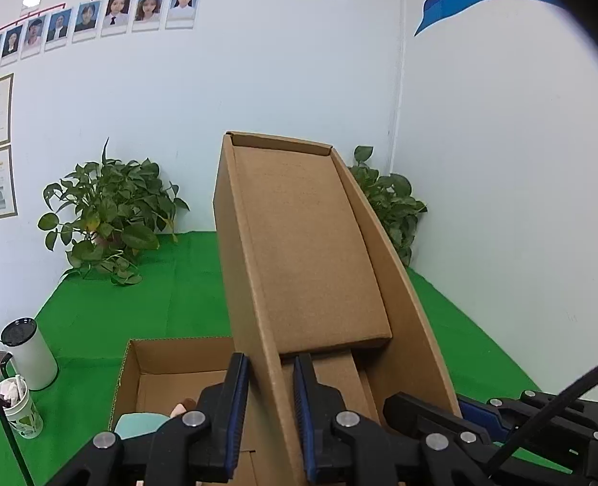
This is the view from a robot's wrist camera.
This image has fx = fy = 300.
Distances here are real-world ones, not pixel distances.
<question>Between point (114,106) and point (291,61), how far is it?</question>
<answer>69.7 cm.</answer>
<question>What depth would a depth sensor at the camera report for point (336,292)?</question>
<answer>14.4 cm.</answer>
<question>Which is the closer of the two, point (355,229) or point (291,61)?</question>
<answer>Point (355,229).</answer>
